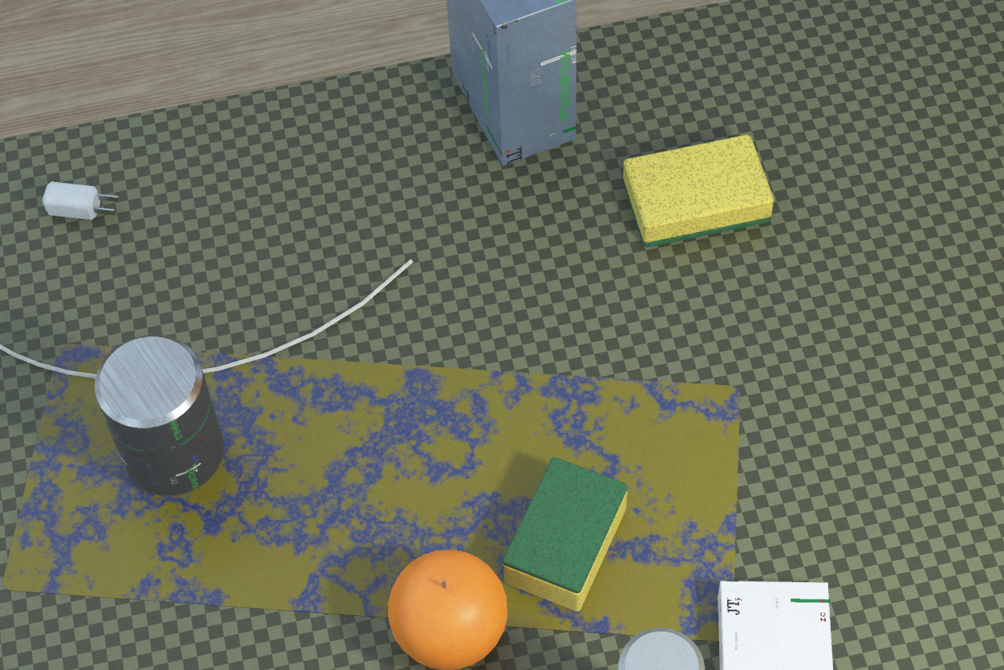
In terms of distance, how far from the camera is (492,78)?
1.514 m

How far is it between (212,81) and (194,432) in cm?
141.7

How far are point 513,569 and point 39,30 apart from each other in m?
1.662

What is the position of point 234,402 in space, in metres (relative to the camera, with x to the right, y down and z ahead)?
(-0.199, 0.050, 1.484)

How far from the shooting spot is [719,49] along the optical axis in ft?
5.402

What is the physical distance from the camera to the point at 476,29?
4.937 feet

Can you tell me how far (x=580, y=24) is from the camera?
2765 millimetres

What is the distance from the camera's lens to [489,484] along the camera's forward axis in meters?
1.443

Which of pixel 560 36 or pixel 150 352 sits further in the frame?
pixel 560 36

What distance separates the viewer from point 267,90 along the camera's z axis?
5.372 feet

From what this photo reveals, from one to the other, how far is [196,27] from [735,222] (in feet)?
4.653

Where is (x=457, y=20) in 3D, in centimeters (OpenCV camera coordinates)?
(-3.4, -24.4, 155.2)

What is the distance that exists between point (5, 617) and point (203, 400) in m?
0.209

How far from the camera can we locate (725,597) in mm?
1361

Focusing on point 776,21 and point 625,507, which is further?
point 776,21

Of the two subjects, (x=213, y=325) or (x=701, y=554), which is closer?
(x=701, y=554)

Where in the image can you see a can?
(160,414)

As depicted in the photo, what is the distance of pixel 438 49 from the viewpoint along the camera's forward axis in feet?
9.019

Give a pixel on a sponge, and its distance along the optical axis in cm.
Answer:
(697, 191), 153.7 cm
